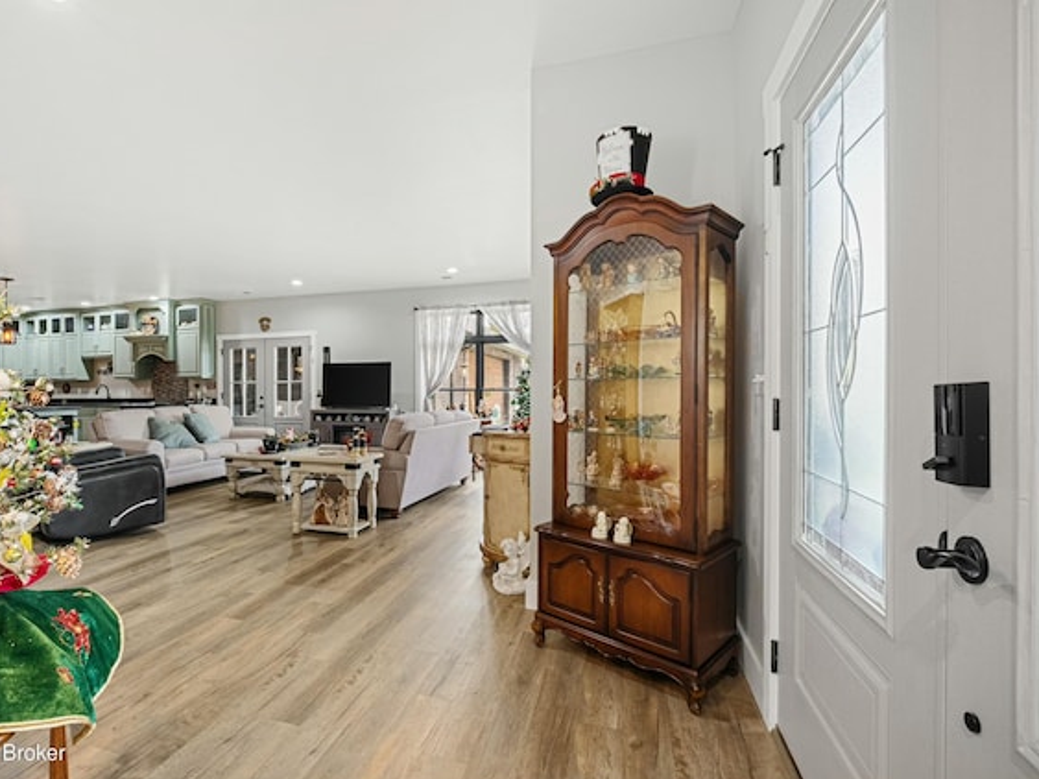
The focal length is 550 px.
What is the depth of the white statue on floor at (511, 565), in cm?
322.7
